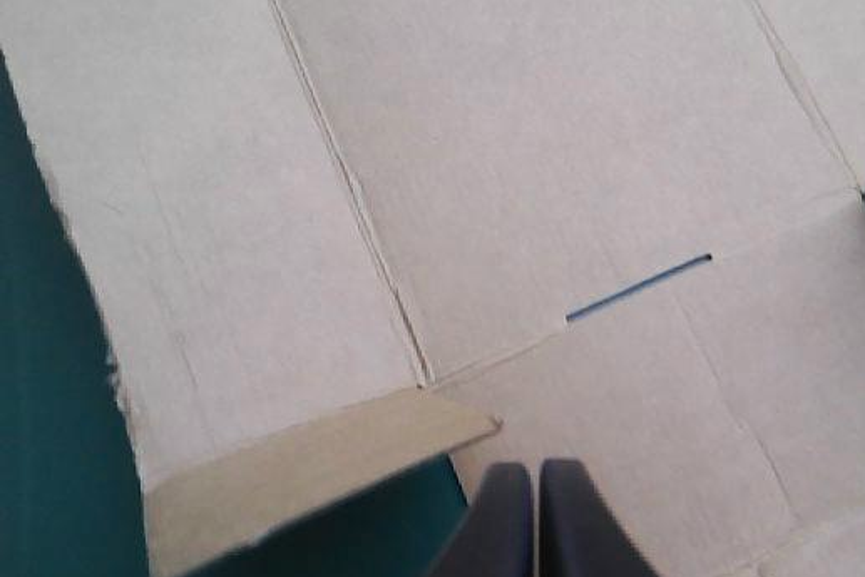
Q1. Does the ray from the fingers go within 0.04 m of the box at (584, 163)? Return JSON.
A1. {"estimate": true}

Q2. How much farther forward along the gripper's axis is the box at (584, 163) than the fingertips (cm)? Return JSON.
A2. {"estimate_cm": 21.6}

